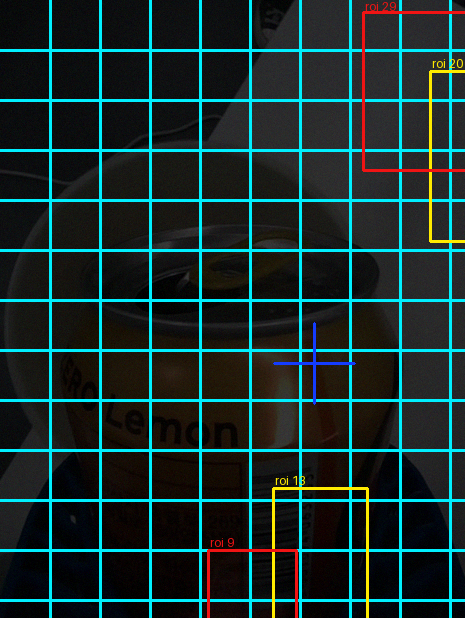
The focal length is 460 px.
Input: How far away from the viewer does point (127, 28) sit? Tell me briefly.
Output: About 1.36 m.
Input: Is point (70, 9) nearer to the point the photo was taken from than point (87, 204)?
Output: No.
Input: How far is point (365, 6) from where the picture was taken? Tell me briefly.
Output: 0.57 m, roughly.
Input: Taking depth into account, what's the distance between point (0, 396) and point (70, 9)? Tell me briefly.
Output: They're about 1.15 m apart.
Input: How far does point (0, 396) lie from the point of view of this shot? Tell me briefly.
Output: About 1.19 m from the camera.
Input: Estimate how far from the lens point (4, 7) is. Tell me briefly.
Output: I'd estimate 1.34 m.
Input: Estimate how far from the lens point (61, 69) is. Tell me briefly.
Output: 1.33 m or so.
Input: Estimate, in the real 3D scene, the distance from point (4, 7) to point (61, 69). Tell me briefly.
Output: ~0.26 m
